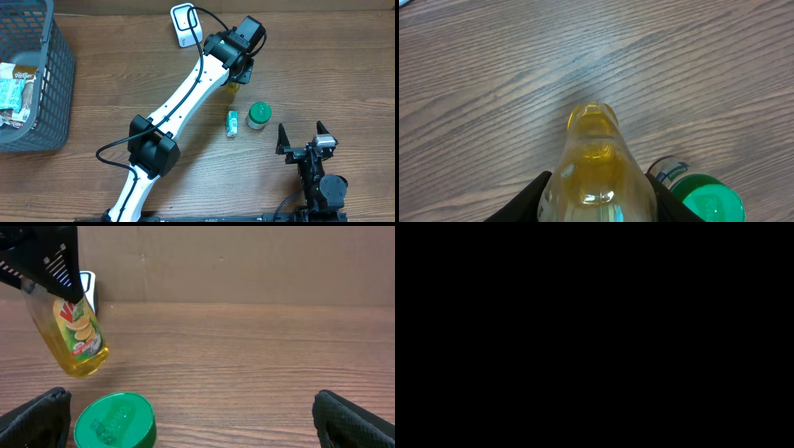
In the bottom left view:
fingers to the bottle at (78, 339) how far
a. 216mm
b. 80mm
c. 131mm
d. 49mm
a.
